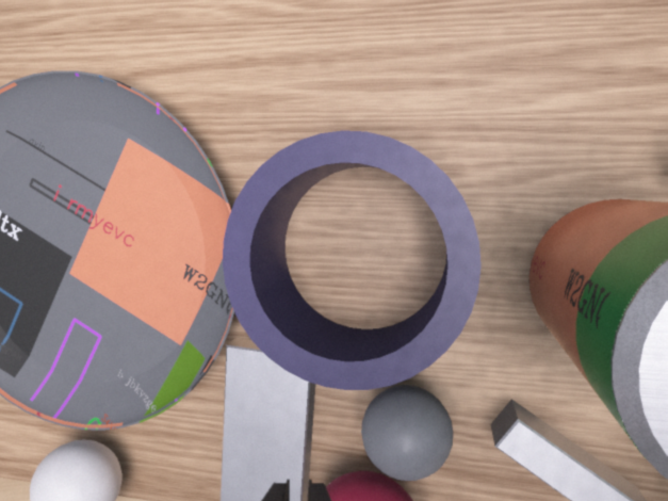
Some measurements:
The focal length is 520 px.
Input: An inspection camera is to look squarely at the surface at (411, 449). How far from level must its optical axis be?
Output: 79°
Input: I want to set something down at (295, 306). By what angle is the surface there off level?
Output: 90°
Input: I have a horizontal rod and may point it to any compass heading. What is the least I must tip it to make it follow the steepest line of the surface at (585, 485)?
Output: 0°
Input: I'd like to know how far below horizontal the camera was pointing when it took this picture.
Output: 76°
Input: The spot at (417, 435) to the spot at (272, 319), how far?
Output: 75 millimeters
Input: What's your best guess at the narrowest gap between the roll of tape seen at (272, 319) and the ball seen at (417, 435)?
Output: 12 millimeters
